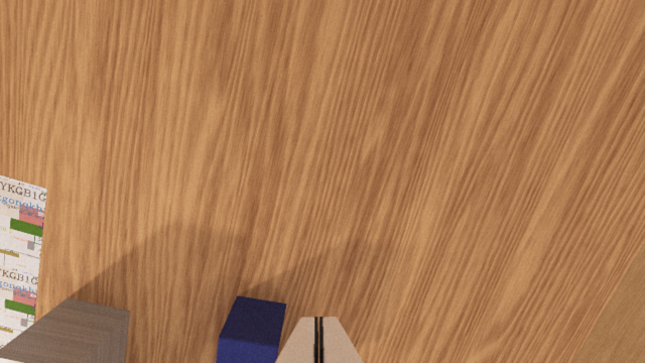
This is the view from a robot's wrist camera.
Input: the depth at the block at [251, 332]?
Output: 24.4 cm
Input: distance from camera to the spot at pixel [50, 257]?
Output: 27.5 cm
Input: Need depth of the spot at pixel [21, 335] from the camera.
Output: 24.0 cm
